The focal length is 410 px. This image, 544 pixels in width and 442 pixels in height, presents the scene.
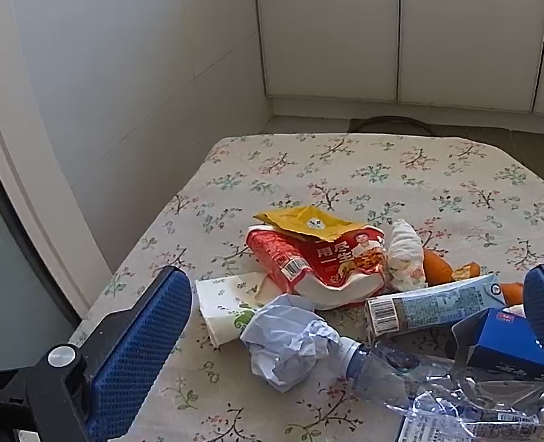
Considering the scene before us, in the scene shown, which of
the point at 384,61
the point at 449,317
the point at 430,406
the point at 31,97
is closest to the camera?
the point at 430,406

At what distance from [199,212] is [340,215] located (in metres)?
0.181

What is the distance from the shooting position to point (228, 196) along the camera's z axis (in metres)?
0.541

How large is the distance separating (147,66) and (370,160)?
42.5 cm

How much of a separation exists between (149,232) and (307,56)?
0.775m

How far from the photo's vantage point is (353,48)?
101.4cm

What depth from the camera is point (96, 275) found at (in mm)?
457

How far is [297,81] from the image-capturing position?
114.1 cm

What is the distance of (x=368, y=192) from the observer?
0.500 metres

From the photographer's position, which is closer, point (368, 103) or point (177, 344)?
point (177, 344)

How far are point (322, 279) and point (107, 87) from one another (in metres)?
0.456

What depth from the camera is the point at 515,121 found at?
100.1cm

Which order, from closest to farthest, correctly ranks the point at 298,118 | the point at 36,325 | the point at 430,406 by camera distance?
1. the point at 430,406
2. the point at 36,325
3. the point at 298,118

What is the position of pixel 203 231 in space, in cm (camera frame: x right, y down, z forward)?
(-8.4, 1.4, 49.9)

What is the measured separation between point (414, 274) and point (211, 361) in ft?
0.673

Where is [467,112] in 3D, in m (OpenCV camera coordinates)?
(0.551, -0.304, 1.039)

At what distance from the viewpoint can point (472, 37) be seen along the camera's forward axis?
877 mm

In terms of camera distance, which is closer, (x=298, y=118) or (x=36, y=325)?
(x=36, y=325)

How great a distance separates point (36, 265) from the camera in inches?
14.81

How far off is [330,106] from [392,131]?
0.207 metres

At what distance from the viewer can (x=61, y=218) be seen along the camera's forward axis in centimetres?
39.2

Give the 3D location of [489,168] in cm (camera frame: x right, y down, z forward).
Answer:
(30.3, -6.8, 51.2)

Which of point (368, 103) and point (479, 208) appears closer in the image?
point (479, 208)
